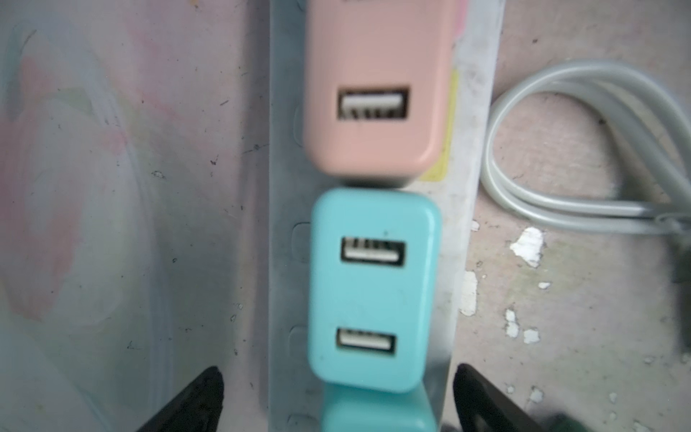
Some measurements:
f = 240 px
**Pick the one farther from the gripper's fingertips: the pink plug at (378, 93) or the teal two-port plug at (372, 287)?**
pink plug

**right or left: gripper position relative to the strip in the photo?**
right

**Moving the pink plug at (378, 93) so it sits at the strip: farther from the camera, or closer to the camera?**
farther

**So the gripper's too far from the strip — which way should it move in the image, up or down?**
up

